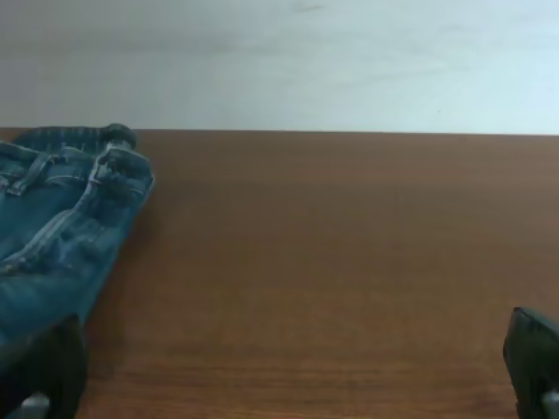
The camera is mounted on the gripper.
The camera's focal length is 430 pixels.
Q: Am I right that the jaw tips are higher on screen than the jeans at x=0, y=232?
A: No.
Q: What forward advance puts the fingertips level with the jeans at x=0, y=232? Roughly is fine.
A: Roughly 23 centimeters.
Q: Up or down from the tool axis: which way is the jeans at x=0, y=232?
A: It's down.
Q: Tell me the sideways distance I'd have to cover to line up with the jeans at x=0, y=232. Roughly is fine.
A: Estimate: 25 centimeters to the left.
